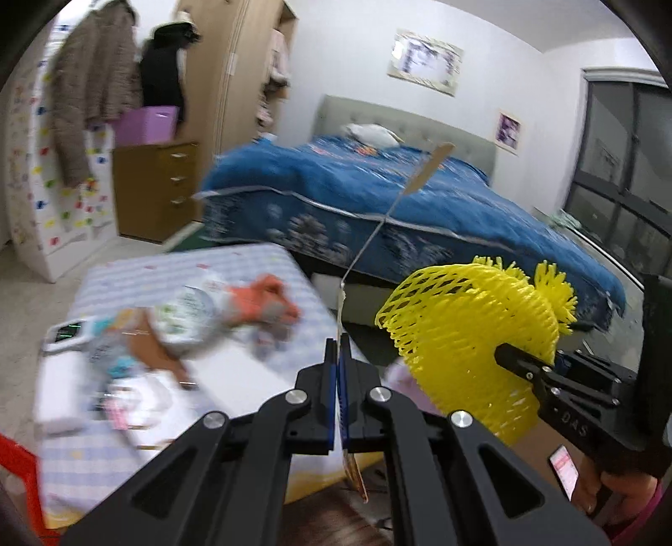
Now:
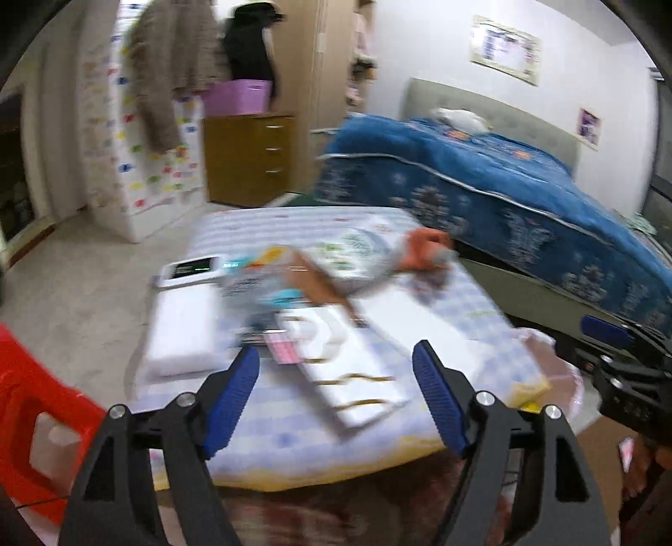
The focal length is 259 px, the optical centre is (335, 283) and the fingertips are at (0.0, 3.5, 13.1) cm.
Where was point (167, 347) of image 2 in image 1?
[45, 411]
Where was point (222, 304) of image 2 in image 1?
[89, 368]
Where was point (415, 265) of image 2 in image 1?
[253, 318]
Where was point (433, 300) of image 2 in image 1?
[273, 353]
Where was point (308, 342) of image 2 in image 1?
[133, 410]
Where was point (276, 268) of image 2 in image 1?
[124, 333]
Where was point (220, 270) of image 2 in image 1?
[87, 335]
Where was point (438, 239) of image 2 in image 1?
[276, 289]
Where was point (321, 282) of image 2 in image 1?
[158, 345]
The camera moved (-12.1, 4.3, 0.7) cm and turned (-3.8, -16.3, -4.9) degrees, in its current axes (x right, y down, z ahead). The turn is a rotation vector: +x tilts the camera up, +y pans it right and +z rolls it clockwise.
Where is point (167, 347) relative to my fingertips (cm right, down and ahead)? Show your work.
Same point in image 1: (45, 411)
Lens distortion: too large to triangulate
Estimated depth ~ 19.4 cm
Right of the camera ~ -15.2 cm
Down from the camera ~ 5.8 cm
From the fingertips = (right, down, depth) - fingertips = (-15.2, 5.8, 19.4) - (0.0, 3.5, 13.1) = (-15.2, 2.3, 6.3) cm
Between the fingers? no
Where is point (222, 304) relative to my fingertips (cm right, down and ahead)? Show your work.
Same point in image 1: (89, 368)
Lens distortion: too large to triangulate
Estimated depth ~ 28.5 cm
Right of the camera ~ -13.3 cm
Down from the camera ~ 2.4 cm
From the fingertips = (right, down, depth) - fingertips = (-13.3, 2.4, 28.5) - (0.0, 3.5, 13.1) = (-13.3, -1.1, 15.4) cm
Between the fingers? no
